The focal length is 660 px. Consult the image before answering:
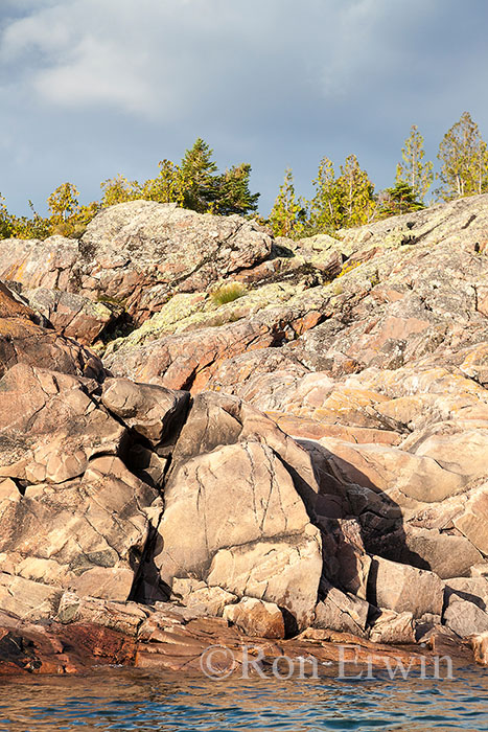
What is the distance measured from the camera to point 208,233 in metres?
47.1

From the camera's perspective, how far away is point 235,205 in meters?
73.1

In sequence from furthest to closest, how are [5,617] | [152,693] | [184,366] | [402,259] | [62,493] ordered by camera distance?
[402,259]
[184,366]
[62,493]
[5,617]
[152,693]

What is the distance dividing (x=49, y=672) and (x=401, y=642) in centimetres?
718

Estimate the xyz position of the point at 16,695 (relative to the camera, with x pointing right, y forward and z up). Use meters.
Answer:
(-3.36, 9.72, -4.86)

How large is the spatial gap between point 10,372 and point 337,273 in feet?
111

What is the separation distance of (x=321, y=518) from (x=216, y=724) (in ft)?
24.7

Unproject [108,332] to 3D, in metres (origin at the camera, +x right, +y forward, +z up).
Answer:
(-8.85, 43.00, 2.21)

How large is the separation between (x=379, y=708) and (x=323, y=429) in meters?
13.2

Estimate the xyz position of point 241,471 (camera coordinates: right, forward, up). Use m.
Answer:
(-0.05, 15.27, -2.43)

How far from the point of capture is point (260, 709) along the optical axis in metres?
9.66

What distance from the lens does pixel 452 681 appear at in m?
11.6

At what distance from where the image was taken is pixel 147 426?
15906mm

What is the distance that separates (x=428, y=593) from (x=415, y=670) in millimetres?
3226

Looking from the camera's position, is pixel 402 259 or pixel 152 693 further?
pixel 402 259

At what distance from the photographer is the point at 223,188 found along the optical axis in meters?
71.7

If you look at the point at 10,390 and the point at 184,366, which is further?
the point at 184,366

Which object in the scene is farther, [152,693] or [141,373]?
[141,373]

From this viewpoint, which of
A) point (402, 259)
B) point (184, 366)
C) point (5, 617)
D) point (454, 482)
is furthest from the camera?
point (402, 259)

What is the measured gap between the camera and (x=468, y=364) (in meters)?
27.2

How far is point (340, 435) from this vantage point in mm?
22547

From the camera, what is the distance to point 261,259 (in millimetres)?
45875

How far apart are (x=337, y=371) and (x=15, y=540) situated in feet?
68.6
